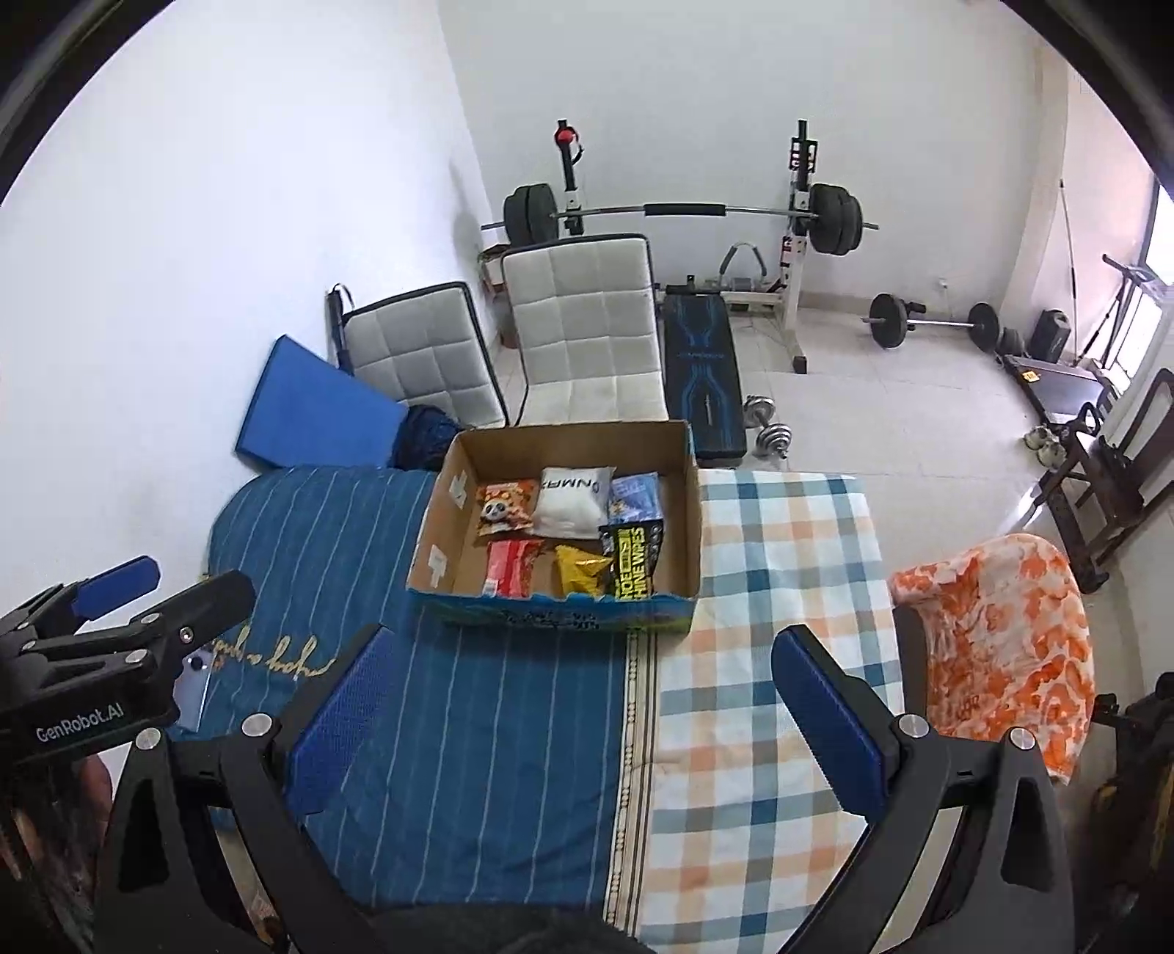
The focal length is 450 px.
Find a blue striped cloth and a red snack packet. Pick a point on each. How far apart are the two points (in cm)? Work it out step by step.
Blue striped cloth: at (478, 789), depth ~ 45.7 cm
Red snack packet: at (511, 558), depth ~ 59.9 cm
Gap across the image ~ 27.6 cm
Depth gap = 59.9 - 45.7 = 14.2 cm
Total distance = sqrt(gap across the image**2 + depth gap**2) = sqrt(27.6**2 + 14.2**2) = 31.0 cm
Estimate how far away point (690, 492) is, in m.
0.591
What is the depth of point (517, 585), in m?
0.575
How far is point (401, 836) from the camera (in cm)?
42.0
